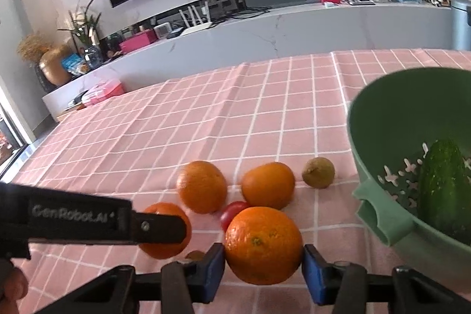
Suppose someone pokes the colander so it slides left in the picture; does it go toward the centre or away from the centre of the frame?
toward the centre
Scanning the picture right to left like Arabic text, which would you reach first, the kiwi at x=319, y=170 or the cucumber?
the cucumber
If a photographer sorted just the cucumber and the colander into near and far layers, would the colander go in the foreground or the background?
the background
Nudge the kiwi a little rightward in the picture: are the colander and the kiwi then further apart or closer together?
closer together
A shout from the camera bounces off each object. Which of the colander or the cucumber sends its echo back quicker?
the cucumber
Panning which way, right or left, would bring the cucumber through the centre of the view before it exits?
right
